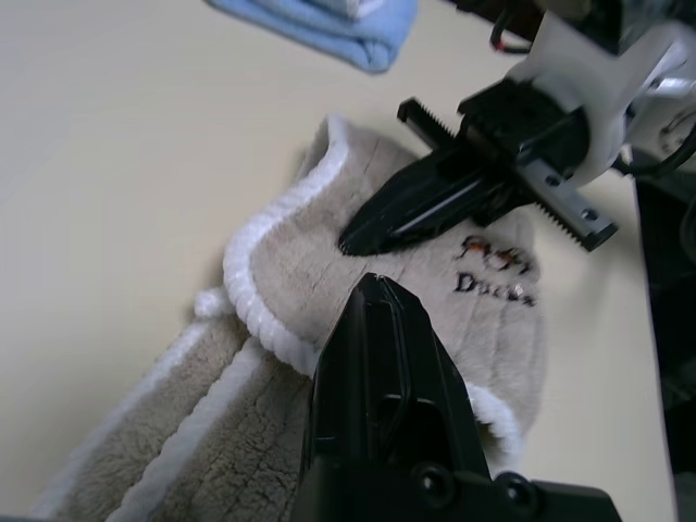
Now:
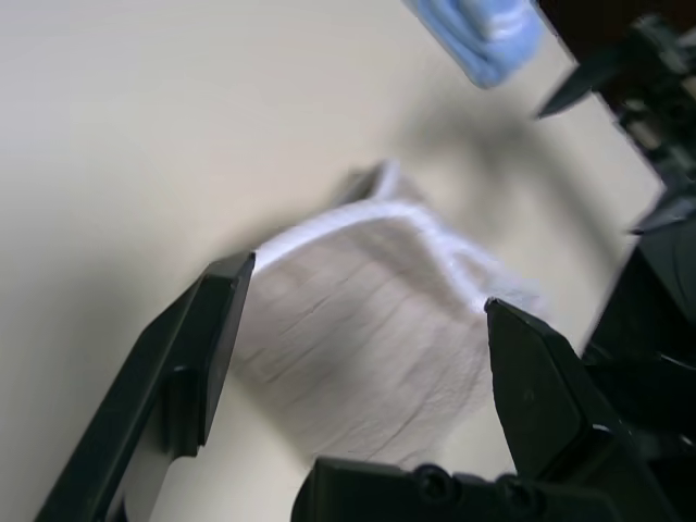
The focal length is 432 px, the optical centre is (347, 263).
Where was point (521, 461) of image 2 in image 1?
on the gripper
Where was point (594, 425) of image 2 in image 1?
on the gripper
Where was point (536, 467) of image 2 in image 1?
on the gripper
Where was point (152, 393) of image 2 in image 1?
on the gripper
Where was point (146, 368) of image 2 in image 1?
on the gripper
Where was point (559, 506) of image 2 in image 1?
on the gripper
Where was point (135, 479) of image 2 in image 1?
on the gripper
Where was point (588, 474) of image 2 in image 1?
on the gripper
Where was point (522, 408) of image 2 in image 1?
on the gripper
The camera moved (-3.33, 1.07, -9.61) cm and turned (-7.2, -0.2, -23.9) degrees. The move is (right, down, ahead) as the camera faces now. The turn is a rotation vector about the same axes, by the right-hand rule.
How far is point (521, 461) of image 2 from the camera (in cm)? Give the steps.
In image 1: it moves with the camera, so can't triangulate
Depth ≈ 9.7 cm
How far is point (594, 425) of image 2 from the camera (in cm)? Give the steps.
In image 1: it moves with the camera, so can't triangulate
Depth ≈ 7.8 cm
